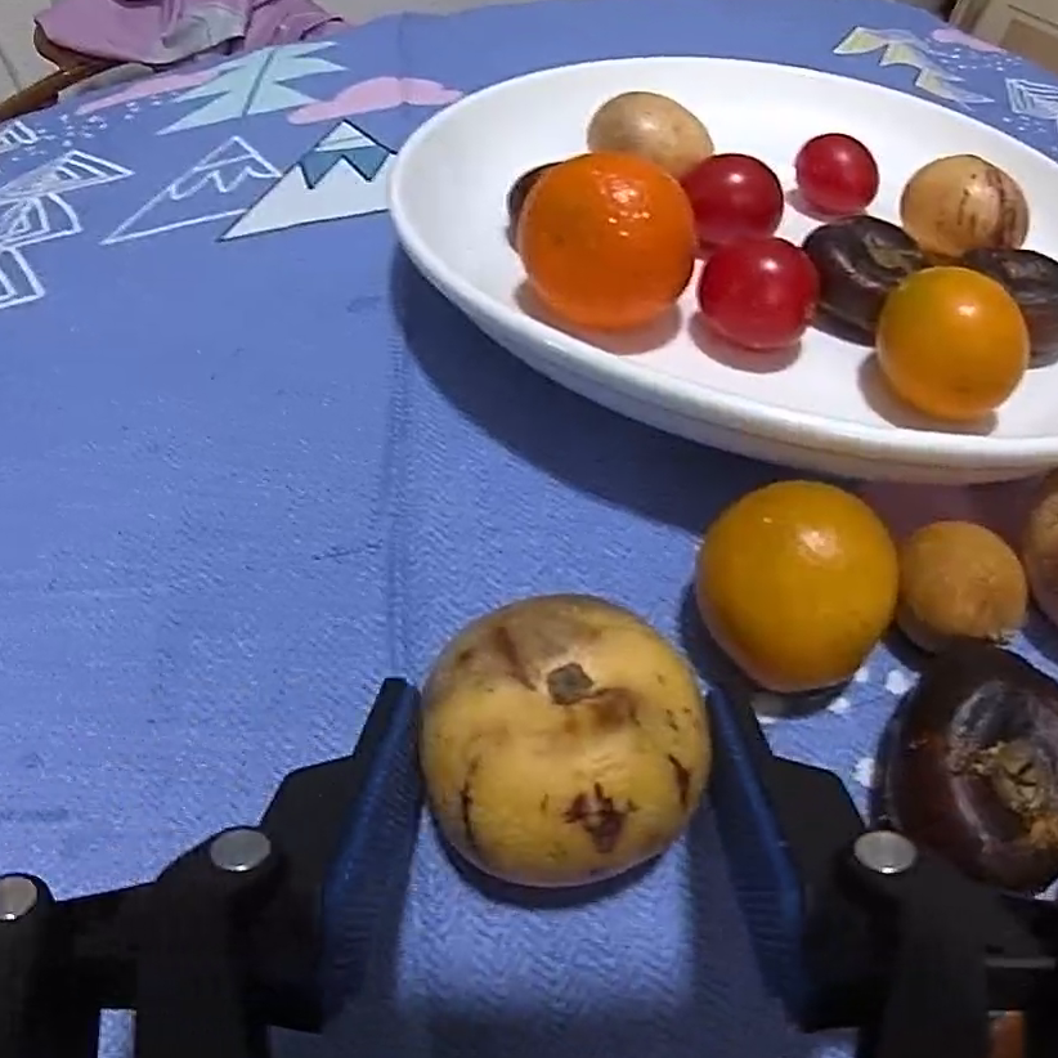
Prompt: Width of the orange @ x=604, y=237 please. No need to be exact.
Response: 4 centimeters.

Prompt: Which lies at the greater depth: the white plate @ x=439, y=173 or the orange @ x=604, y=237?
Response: The white plate.

